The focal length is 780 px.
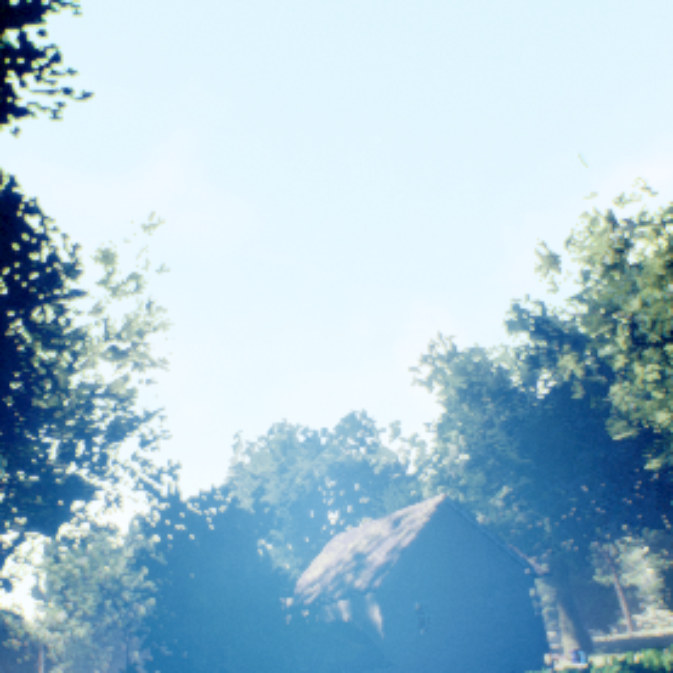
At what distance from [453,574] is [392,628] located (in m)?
4.96

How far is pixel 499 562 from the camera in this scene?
41255mm

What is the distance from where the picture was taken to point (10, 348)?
21.5 m

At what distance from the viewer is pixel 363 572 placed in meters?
39.0

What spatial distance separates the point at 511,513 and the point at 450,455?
8.24 m

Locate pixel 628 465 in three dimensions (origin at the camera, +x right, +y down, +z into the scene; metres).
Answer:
(27.68, 12.40, 73.72)

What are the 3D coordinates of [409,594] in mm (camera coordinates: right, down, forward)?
(3611, 12798, 37355)

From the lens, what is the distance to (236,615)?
15.1m

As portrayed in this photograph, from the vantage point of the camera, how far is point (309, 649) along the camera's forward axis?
34.5 meters

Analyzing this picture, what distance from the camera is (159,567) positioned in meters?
16.2

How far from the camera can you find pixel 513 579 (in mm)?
41304

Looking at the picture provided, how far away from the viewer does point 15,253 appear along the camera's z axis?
2333cm

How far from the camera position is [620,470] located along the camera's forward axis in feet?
244

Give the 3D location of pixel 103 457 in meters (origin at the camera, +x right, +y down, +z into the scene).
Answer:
(-11.52, 6.03, 37.58)
